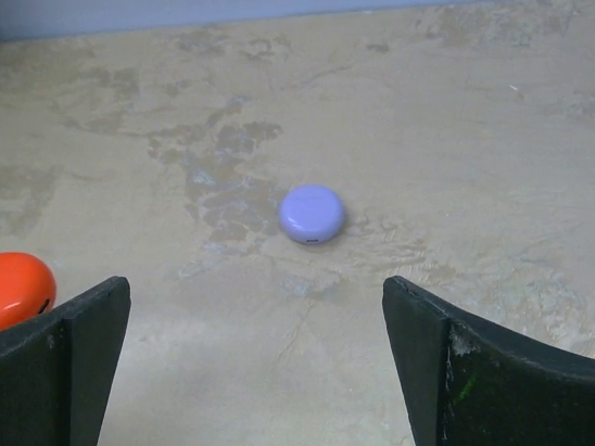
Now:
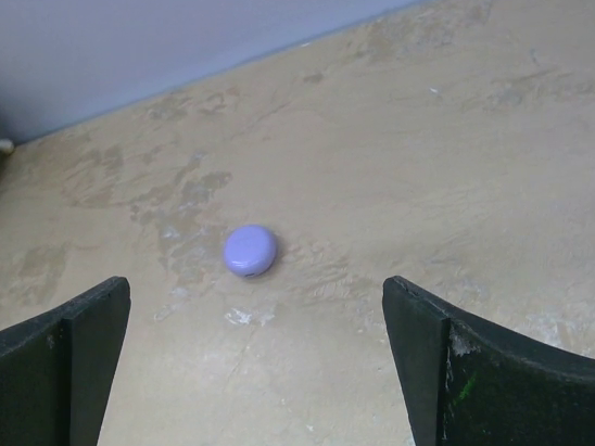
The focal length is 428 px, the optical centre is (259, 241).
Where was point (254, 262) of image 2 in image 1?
[319, 226]
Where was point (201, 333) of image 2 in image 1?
[243, 300]
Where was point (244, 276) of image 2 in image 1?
[304, 241]
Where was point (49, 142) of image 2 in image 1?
[36, 48]
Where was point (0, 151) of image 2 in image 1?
out of view
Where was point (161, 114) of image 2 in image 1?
[190, 46]
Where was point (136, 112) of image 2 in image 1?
[157, 38]
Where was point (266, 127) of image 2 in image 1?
[323, 86]
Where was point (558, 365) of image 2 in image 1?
on the gripper
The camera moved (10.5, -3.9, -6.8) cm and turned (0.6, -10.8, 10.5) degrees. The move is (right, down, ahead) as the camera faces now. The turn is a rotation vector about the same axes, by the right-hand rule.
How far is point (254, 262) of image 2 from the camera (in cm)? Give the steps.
Same point in image 1: (319, 226)
Lens distortion: small
With the camera's turn undone = (319, 226) rotated by (-0.6, 10.8, -10.5) degrees = (400, 211)
Shift in x = 400 - 254 = 146 px
Pixels from centre = 400 - 259 = 141 px
Depth = (focal length * move right - pixels from centre * move ahead) / shift = (428 * 10.5 - 141 * (-6.8)) / 146 = (4494 - (-958.8)) / 146 = 5452.8 / 146 = 37.3 cm
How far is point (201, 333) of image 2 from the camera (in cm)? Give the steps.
Same point in image 1: (243, 300)
Lens distortion: small
With the camera's turn undone = (243, 300) rotated by (-0.6, 10.8, -10.5) degrees = (335, 300)
Shift in x = 335 - 201 = 134 px
Pixels from centre = 335 - 259 = 76 px
Depth = (focal length * move right - pixels from centre * move ahead) / shift = (428 * 10.5 - 76 * (-6.8)) / 134 = (4494 - (-516.8)) / 134 = 5010.8 / 134 = 37.4 cm
